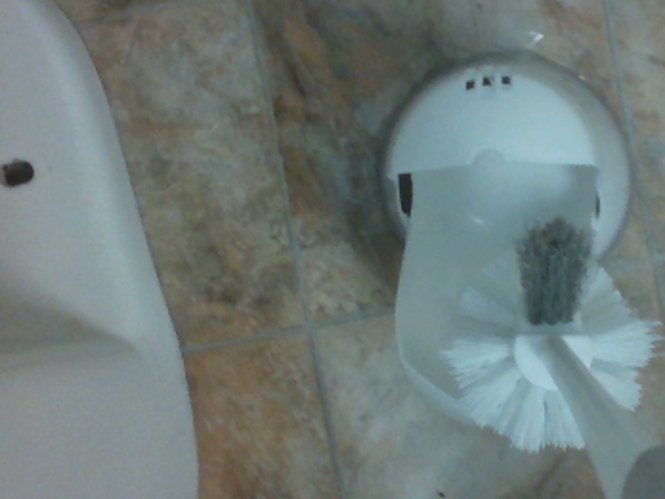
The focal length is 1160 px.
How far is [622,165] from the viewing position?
0.590 m

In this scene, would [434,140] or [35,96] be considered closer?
[434,140]

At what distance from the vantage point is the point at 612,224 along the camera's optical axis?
0.586 metres

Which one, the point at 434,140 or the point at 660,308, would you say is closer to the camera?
the point at 434,140

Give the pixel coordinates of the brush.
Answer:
(549,360)

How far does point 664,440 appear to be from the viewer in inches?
24.17

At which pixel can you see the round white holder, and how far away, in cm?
[505,151], 43.6 cm

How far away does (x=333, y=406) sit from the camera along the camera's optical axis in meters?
0.645

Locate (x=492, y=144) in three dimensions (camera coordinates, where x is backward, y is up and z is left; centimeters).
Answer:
(-43.7, 4.0, -6.1)

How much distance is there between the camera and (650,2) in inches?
23.41

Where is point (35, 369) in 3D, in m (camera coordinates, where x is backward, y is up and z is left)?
(-0.576, -0.057, 0.140)

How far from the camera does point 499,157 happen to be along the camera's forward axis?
0.436 m

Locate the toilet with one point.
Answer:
(2, 371)

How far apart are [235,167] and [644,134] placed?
0.731 feet

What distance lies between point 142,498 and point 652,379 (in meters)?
0.273

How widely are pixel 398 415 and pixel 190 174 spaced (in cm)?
17.5

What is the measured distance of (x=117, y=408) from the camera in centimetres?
61.2

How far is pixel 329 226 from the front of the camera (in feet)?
2.092

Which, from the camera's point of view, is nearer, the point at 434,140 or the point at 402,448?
the point at 434,140

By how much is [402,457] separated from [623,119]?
0.721 feet
